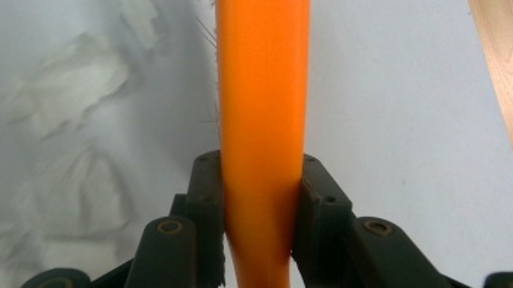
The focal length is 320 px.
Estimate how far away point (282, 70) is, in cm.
7.6
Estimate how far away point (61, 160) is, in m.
0.153
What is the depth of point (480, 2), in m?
0.249
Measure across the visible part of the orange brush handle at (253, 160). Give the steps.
Actual size ≈ 2.1 cm
Endpoints: (223, 160), (301, 160)
Apparent size = 301 − 223 = 78 px
